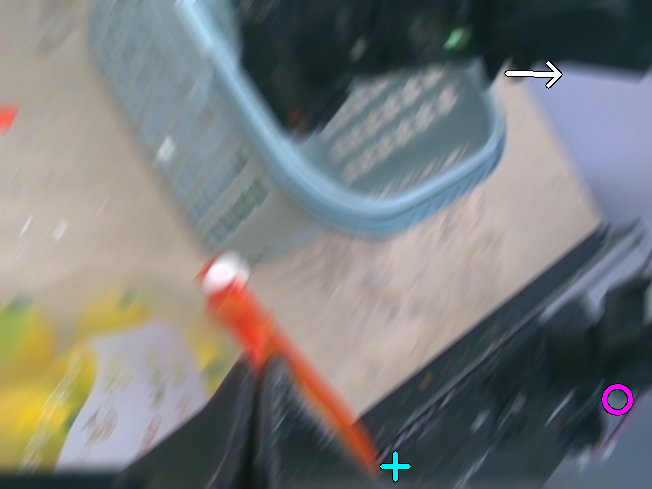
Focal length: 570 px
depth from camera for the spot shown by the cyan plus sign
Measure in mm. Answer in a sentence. The depth of the spot shown by the cyan plus sign is 457 mm.
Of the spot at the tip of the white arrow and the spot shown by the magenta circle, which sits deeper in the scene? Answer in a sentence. Of the pair the spot at the tip of the white arrow and the spot shown by the magenta circle, the one farther out is the spot at the tip of the white arrow.
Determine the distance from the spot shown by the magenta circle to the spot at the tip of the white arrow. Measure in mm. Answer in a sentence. The estimated distance from the spot at the tip of the white arrow to the spot shown by the magenta circle is 420 mm.
